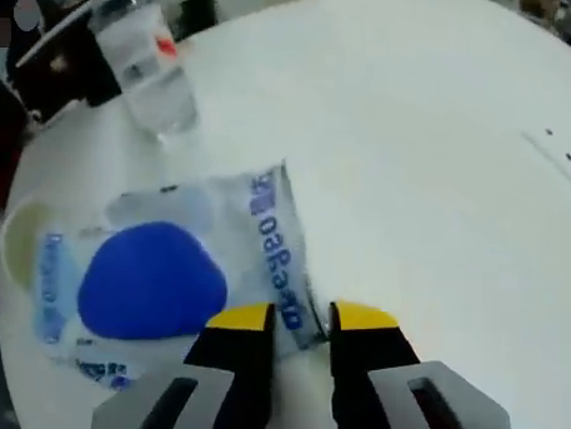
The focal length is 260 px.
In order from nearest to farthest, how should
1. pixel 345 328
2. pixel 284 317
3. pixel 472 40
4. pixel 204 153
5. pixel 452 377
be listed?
1. pixel 452 377
2. pixel 345 328
3. pixel 284 317
4. pixel 204 153
5. pixel 472 40

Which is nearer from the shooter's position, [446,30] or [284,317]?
[284,317]

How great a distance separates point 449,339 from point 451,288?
28 mm

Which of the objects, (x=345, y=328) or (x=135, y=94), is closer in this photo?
(x=345, y=328)

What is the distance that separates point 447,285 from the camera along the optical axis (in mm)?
120

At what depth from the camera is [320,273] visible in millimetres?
138

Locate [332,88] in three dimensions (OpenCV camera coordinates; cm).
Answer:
(4.3, -11.3, 21.7)

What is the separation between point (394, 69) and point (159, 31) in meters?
0.220

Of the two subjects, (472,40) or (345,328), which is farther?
(472,40)

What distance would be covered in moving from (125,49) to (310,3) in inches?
15.88

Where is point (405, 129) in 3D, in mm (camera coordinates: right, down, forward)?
(92, -63, 180)

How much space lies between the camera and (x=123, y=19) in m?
0.113

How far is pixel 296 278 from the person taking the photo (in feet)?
0.409

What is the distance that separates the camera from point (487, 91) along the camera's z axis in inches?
7.56

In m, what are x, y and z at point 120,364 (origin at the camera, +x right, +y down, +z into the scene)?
(-0.096, 0.091, 0.115)

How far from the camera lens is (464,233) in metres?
0.133

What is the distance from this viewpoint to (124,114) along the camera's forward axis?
10.19 inches

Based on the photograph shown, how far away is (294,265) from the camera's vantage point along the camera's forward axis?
128mm

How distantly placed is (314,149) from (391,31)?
0.820ft

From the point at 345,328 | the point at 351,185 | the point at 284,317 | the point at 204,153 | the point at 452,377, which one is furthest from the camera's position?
the point at 204,153

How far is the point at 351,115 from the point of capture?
19.5 centimetres

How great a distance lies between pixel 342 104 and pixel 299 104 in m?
0.037

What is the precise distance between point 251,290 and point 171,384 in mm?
74
